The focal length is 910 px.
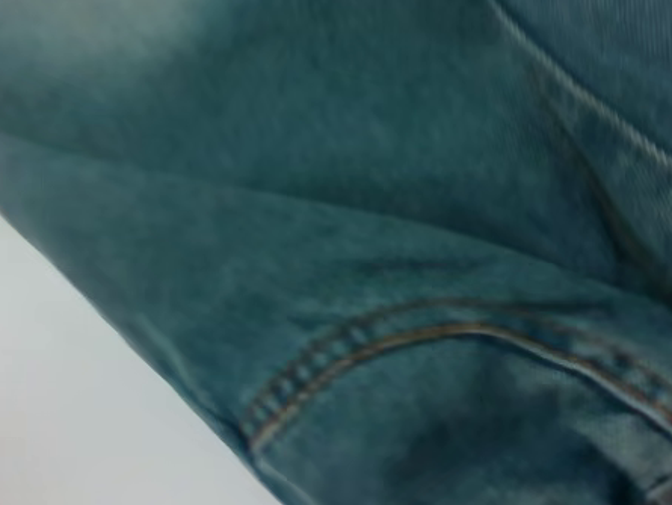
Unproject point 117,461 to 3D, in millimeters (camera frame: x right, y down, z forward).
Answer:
(-62, 59, 259)

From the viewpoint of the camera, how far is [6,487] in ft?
0.873

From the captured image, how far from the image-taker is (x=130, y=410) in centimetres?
26.2

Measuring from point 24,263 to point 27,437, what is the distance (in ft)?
0.177

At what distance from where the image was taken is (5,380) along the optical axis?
0.276 meters

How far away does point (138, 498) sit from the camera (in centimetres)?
25.4

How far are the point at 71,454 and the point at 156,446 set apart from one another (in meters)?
0.027

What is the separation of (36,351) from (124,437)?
4.1 centimetres

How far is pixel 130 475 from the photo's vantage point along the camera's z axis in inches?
10.12

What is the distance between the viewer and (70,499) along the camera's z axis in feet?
0.852

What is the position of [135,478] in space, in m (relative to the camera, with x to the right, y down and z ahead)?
(-0.056, 0.063, 0.256)

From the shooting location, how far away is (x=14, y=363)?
0.909 ft

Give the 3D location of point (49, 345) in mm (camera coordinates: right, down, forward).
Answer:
(-87, 28, 275)

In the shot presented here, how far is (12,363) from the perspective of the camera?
277 mm

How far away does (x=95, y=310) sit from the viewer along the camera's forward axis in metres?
0.273
